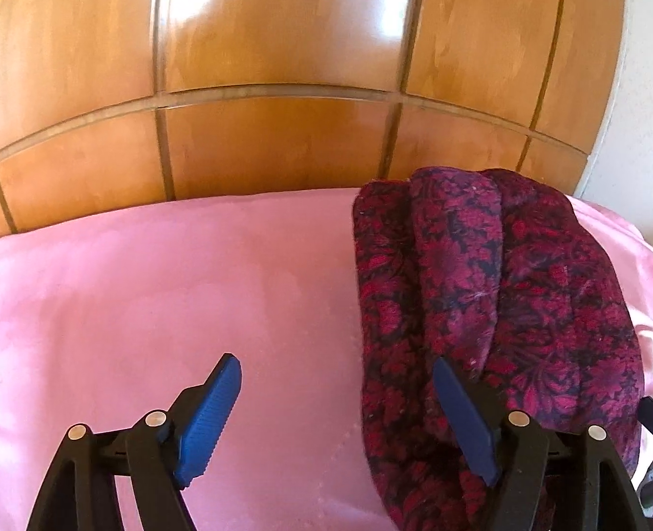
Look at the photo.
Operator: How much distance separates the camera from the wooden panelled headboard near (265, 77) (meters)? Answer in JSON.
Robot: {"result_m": 0.377}
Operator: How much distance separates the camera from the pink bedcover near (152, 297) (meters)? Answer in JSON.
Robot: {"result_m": 0.263}
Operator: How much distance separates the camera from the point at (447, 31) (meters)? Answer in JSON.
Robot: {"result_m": 0.374}
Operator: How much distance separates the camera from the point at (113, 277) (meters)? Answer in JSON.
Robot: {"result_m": 0.276}
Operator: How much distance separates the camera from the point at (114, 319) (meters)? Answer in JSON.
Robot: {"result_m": 0.236}
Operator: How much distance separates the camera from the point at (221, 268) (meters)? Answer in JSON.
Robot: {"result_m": 0.302}
